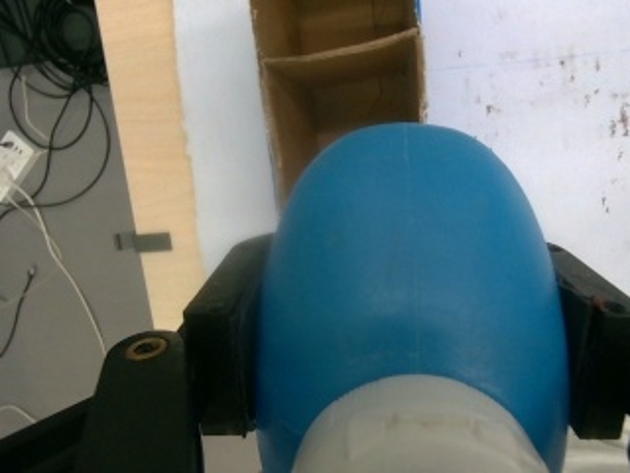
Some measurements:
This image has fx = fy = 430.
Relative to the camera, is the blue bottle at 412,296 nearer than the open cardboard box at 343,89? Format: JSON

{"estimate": true}

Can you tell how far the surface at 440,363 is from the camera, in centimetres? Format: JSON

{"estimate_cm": 6.4}

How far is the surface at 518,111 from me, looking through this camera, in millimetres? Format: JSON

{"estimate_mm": 382}

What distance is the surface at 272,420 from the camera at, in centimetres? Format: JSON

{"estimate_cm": 7.4}

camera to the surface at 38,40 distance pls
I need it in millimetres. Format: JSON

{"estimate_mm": 1111}

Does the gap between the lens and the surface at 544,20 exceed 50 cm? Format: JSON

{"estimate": false}

